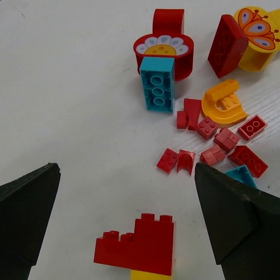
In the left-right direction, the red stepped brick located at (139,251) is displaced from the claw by 10 millimeters to the right.
